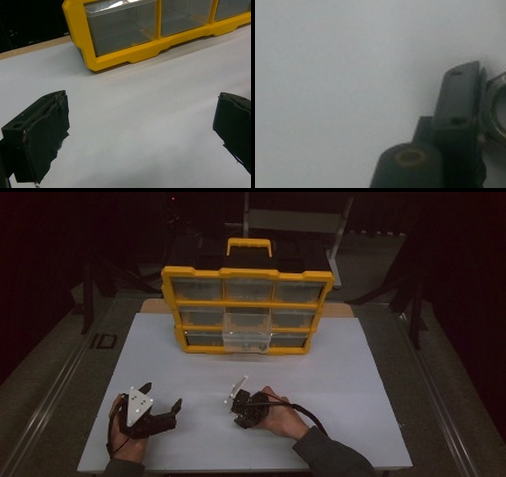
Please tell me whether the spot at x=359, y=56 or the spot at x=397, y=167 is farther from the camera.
the spot at x=359, y=56
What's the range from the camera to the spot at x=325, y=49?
12.1 cm
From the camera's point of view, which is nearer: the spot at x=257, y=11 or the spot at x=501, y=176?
the spot at x=501, y=176
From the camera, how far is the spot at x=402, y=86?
11.5 cm
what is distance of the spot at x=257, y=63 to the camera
12.7 cm
